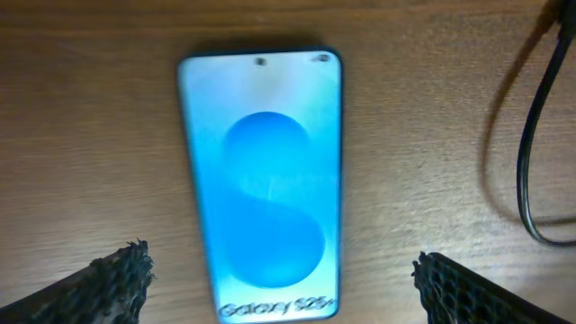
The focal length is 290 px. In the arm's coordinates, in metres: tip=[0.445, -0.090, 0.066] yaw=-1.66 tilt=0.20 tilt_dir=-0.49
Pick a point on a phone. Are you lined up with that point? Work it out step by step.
Phone: pixel (263, 97)
Where the gripper would land: (277, 192)
Offset right in the picture: about -0.006 m
Offset up in the picture: about 0.050 m
Picture right, in the arm's axes = (cos(yaw), sin(yaw)) = (cos(-1.66), sin(-1.66)) = (-0.089, -0.996)
Picture up, in the arm's axes = (-sin(yaw), cos(yaw)) = (0.996, -0.089)
Move = offset right * picture right + offset up * picture up = -0.006 * (-0.089, -0.996) + 0.050 * (0.996, -0.089) = (0.050, 0.002) m
Target = tip + move = (0.445, -0.090) + (0.050, 0.002) = (0.495, -0.088) m
Distance to move = sqrt(0.050^2 + 0.002^2) = 0.050 m
Lined up (within 0.02 m)? 0.050 >= 0.02, so no
